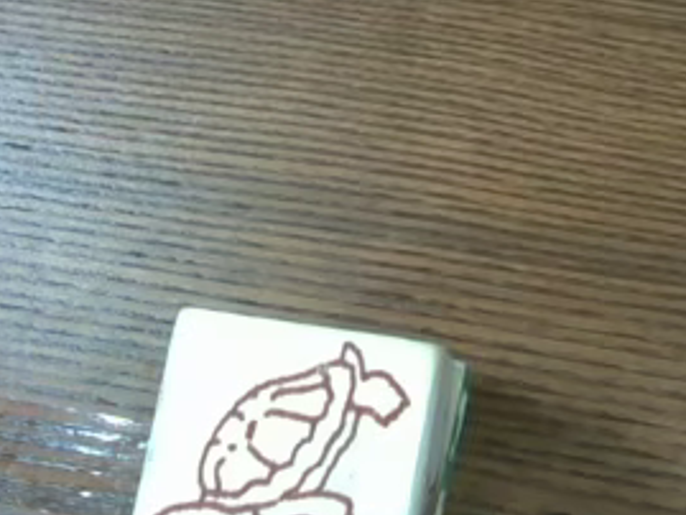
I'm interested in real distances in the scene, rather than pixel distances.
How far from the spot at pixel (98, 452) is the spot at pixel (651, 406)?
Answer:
98 mm.
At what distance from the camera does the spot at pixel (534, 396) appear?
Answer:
144 mm.
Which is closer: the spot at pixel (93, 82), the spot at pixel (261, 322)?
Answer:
The spot at pixel (261, 322).
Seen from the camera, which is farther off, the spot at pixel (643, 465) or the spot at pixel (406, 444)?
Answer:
The spot at pixel (643, 465).
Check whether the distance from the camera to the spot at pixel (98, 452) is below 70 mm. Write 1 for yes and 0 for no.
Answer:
0
